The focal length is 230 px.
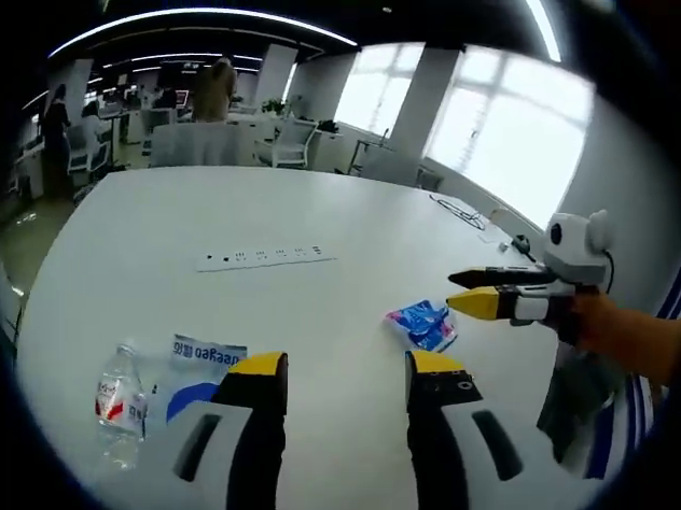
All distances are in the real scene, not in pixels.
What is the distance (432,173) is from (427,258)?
6.723 ft

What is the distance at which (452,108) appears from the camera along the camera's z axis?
208.0 centimetres

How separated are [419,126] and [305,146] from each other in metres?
1.486

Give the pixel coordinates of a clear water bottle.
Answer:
(121, 404)

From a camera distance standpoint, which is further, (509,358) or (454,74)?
(454,74)

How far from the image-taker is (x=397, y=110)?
281.5 centimetres

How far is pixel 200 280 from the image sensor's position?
331 millimetres

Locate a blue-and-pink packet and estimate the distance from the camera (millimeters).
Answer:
(425,324), 371 millimeters

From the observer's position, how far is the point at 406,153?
2.715 meters

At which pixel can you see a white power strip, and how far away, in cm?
[265, 256], 43.2 cm

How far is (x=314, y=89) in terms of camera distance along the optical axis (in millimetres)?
4472

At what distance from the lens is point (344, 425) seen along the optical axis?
0.716ft

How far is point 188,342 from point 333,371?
0.197 meters

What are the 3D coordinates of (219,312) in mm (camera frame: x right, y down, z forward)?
(-181, 86, 297)

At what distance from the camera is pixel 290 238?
50.8 centimetres

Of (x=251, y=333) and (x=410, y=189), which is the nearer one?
(x=251, y=333)

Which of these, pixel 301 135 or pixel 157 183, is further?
pixel 301 135

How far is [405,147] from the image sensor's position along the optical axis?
2716mm

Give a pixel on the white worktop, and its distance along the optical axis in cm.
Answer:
(319, 213), 65.6 cm

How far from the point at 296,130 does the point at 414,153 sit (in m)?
1.501

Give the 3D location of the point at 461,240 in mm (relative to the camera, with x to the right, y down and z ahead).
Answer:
(518, -62, 873)

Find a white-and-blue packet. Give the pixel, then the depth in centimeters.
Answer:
(198, 368), 20.7 centimeters
